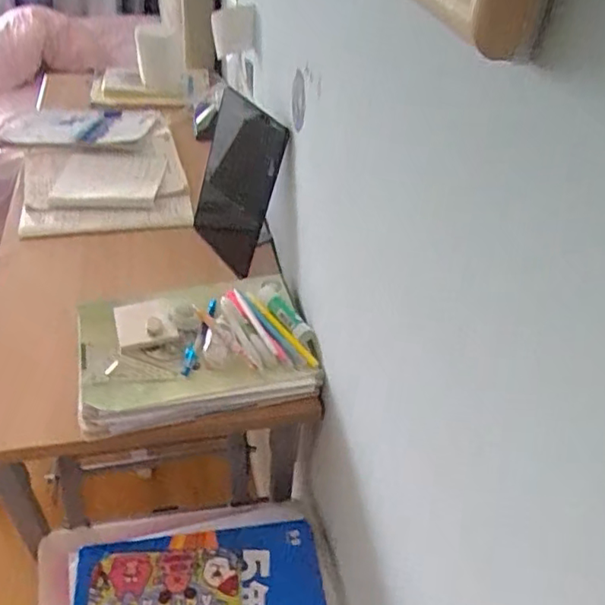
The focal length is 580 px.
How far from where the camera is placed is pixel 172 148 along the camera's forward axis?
1.19m

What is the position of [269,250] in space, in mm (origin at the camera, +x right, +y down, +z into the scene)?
(-57, -89, 1000)

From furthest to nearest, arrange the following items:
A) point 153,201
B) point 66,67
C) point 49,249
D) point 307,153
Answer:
point 66,67 > point 153,201 > point 49,249 > point 307,153

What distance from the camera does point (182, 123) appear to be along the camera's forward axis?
1.30 m

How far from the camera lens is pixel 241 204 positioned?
1118 mm

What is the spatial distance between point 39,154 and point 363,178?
2.400 feet

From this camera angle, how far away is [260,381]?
71.2 centimetres

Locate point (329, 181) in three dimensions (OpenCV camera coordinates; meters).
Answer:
(0.039, -0.175, 0.846)

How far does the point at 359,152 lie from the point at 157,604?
59.1 cm

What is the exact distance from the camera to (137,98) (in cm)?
137.0

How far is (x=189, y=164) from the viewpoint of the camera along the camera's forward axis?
1152mm

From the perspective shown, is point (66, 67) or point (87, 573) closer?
point (87, 573)

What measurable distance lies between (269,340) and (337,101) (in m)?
0.31

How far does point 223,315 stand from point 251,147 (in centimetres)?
31.3

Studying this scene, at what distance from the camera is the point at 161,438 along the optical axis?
723 mm

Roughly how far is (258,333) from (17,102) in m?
1.50

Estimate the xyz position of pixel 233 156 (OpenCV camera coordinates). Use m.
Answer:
(-0.119, -0.253, 1.013)

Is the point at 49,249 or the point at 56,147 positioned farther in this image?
the point at 56,147

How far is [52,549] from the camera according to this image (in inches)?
31.56

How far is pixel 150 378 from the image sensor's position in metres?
0.72

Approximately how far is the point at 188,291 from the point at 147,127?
22.43 inches

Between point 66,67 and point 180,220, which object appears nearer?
point 180,220

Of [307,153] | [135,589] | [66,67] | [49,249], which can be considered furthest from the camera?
[66,67]
